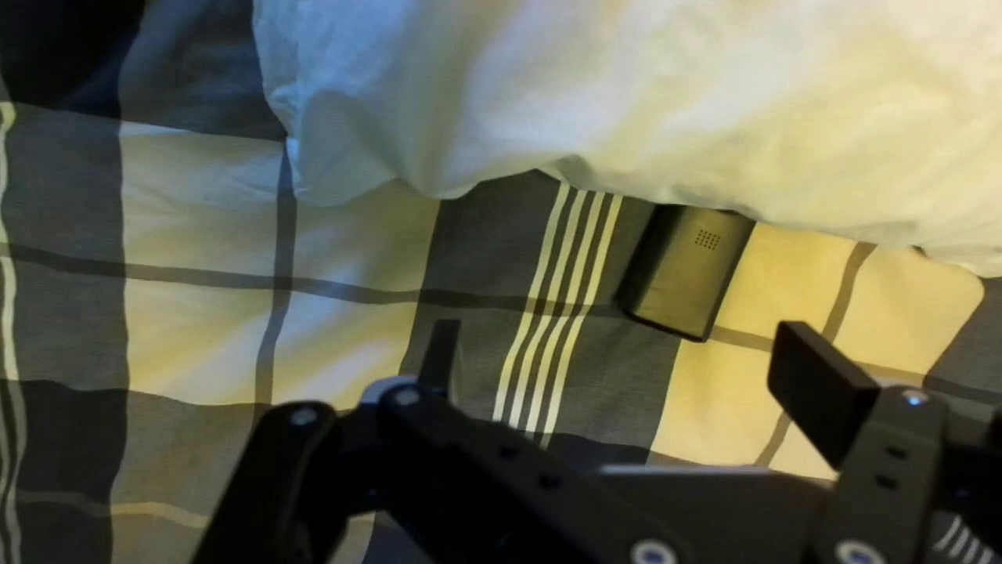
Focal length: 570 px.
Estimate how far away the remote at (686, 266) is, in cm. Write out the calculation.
Physical size: about 5.3 cm
Endpoints: (636, 246), (729, 284)
Size in pixels = sqrt((729 - 636)^2 + (284 - 246)^2) = 100 px
Distance from the camera = focal length * physical size / size in pixels = 570 * 5.3 / 100 = 30.2 cm
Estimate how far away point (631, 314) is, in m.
0.313
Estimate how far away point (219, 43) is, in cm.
26.6
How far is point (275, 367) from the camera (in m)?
0.326
